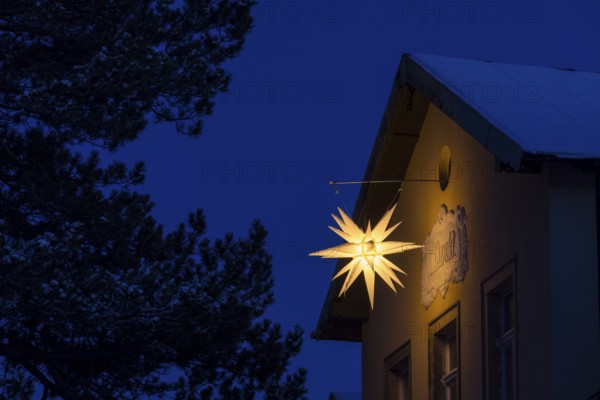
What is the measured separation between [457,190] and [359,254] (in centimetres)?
117

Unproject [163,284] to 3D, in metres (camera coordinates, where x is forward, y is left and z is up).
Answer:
(17.05, 1.84, -1.14)

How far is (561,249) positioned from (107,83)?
8.96 metres

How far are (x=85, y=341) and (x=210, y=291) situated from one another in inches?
75.7

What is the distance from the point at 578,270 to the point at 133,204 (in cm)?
971

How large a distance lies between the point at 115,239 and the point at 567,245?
941 cm

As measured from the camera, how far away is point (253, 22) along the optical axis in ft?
63.3

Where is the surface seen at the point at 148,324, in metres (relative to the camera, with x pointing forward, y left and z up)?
(17.02, 2.04, -1.68)

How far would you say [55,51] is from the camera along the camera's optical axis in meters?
17.6

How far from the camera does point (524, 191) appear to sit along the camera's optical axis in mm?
10617

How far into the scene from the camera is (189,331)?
57.0 feet

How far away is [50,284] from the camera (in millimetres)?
15359

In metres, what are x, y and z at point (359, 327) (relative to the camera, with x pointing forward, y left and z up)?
(17.38, -0.82, -1.75)

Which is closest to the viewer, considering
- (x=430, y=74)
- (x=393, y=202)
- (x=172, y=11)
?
(x=430, y=74)

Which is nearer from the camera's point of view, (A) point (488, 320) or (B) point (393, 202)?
(A) point (488, 320)

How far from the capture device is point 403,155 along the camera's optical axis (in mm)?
14406

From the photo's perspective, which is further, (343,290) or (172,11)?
(172,11)

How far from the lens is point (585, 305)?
9.66 meters

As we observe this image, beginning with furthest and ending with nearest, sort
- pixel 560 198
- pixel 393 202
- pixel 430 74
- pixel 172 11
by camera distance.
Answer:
pixel 172 11
pixel 393 202
pixel 430 74
pixel 560 198

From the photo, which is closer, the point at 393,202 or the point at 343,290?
the point at 343,290

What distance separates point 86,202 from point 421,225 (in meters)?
5.70

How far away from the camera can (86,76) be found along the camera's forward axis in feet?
56.3

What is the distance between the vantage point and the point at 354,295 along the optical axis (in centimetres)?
1658
